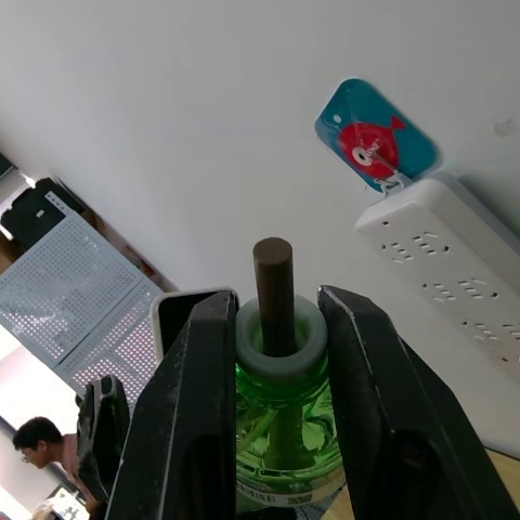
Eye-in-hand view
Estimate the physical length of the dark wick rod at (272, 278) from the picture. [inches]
Looks like 1.0 inches.
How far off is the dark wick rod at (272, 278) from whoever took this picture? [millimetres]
Maybe 79 millimetres.
